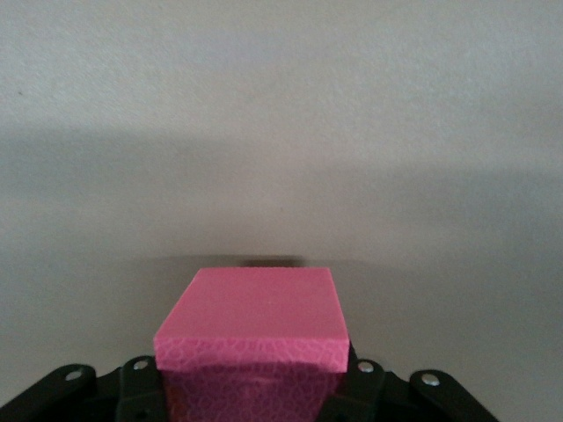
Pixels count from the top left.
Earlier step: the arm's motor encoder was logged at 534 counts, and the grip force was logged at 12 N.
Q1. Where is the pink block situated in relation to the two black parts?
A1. Between them

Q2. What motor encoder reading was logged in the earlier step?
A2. 534 counts

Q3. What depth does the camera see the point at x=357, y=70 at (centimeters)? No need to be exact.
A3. 16

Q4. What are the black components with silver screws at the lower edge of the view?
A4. Gripper fingers

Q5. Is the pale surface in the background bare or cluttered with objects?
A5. Bare

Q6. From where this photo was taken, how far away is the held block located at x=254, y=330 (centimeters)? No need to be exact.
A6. 11

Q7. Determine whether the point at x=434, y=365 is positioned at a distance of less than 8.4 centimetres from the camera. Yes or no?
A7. No

